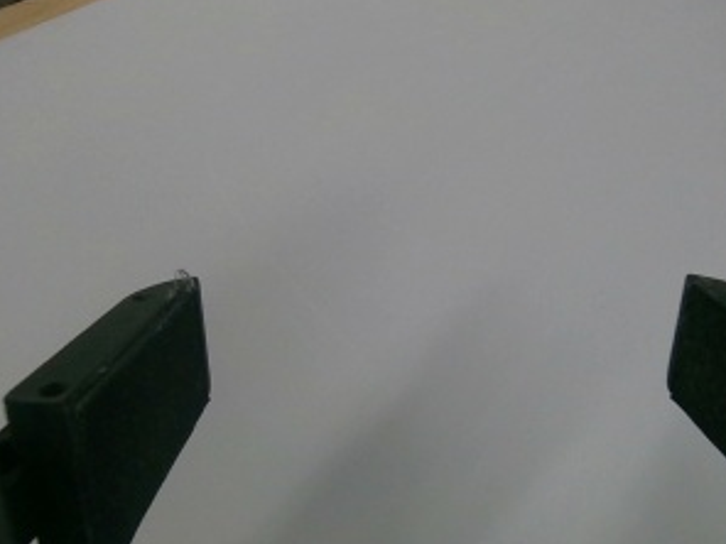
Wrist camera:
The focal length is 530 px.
The z-distance from the camera to the surface at (x=226, y=234) is 20.5 cm.
By my estimate, the surface at (x=504, y=131) is 23.1 cm from the camera.
The surface at (x=104, y=74) and the surface at (x=106, y=532) differ in depth, and the closer of them is the surface at (x=106, y=532).
The camera is separated from the surface at (x=661, y=194) by 20.3 cm.
The 3D distance between the surface at (x=504, y=131) and the surface at (x=226, y=234) comes to 12.6 cm.
The distance between the lens and the surface at (x=30, y=18) is 35.2 cm.
